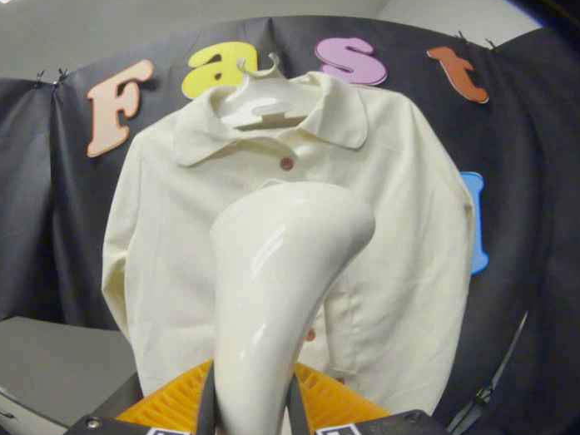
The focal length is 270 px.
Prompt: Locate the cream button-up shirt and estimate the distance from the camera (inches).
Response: (x=399, y=212), 10.9 inches

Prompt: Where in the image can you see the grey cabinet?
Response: (x=42, y=370)

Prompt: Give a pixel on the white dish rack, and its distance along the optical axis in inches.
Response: Not visible.

